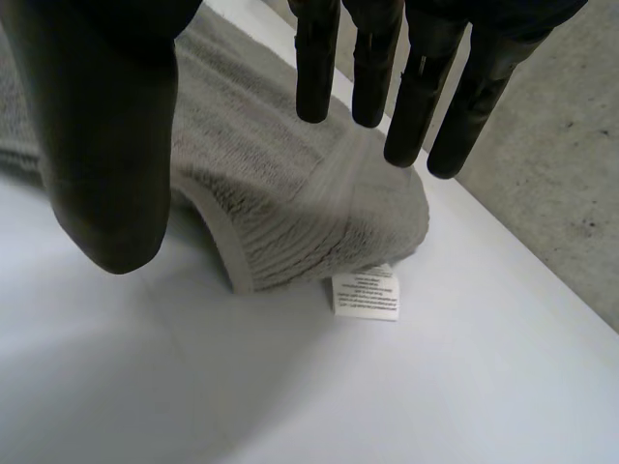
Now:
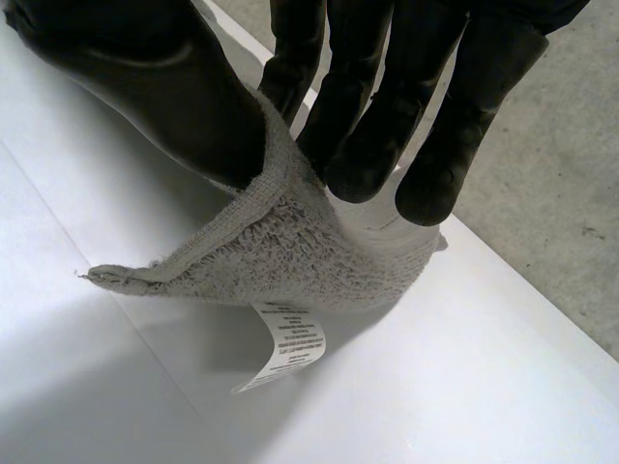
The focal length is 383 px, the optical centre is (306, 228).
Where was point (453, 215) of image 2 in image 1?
[576, 296]
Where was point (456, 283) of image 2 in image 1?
[602, 399]
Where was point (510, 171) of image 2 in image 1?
out of view
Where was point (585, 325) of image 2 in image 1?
out of view
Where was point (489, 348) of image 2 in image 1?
out of view
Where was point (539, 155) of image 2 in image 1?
out of view
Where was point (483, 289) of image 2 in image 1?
out of view
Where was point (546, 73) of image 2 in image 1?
out of view
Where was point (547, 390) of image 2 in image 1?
out of view
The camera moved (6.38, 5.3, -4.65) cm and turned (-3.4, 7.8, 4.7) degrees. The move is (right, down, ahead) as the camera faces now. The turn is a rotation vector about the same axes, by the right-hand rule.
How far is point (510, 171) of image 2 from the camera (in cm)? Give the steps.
Same point in image 1: out of view, so can't triangulate
Depth by eye: about 55.3 cm
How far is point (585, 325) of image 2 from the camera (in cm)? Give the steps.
Same point in image 1: out of view, so can't triangulate
Depth by eye: about 53.8 cm
